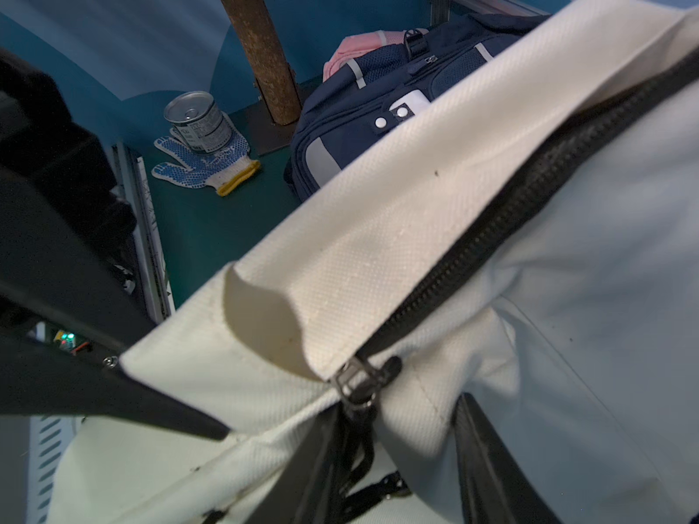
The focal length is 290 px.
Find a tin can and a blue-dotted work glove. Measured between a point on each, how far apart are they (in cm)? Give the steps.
Tin can: at (192, 112), depth ≈ 47.4 cm
Blue-dotted work glove: at (218, 170), depth ≈ 49.5 cm
Gap across the image ≈ 8.8 cm
Depth gap = 49.5 - 47.4 = 2.1 cm
Total distance = √(gap across the image² + depth gap²) = √(8.8² + 2.1²) = 9.0 cm
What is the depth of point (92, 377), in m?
0.069
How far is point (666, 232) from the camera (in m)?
0.116
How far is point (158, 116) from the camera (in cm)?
55.7
